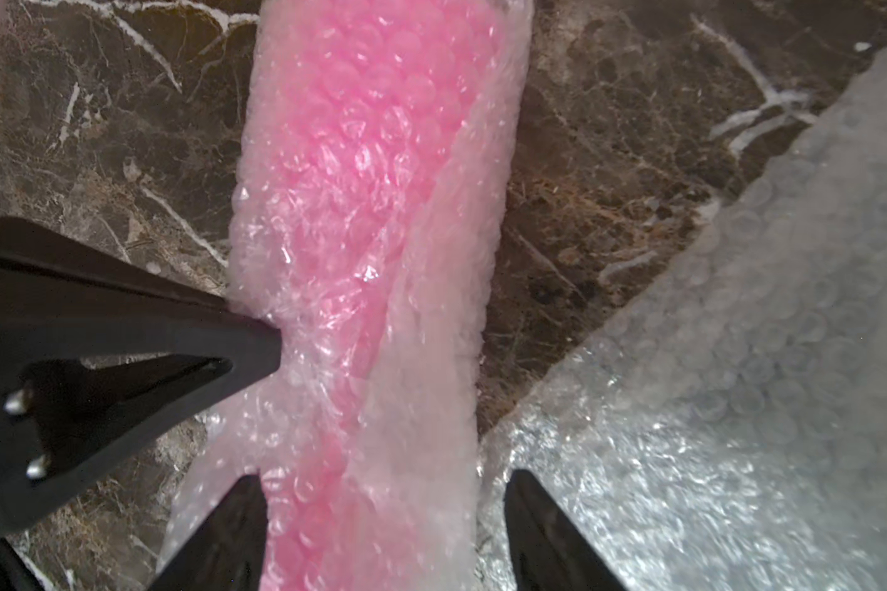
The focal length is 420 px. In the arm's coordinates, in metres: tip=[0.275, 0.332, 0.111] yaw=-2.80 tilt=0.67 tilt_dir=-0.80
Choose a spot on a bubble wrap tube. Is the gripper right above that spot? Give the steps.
Bubble wrap tube: pixel (392, 45)
Spot straight below the gripper: (455, 407)
Offset right in the picture ≈ -0.005 m
Offset up in the picture ≈ 0.116 m
Picture right, in the arm's axes = (cos(yaw), sin(yaw)) = (cos(-2.80), sin(-2.80)) = (-0.942, -0.335)
Picture up, in the arm's axes = (-sin(yaw), cos(yaw)) = (0.335, -0.942)
Move = offset right × picture right + offset up × picture up = -0.005 × (-0.942, -0.335) + 0.116 × (0.335, -0.942) = (0.044, -0.108) m
Goal = tip + move = (0.275, 0.332) + (0.044, -0.108) = (0.319, 0.224) m
Length of the move = √(0.044² + (-0.108)²) = 0.117 m
Lined up (within 0.02 m)? 0.117 ≥ 0.02, so no
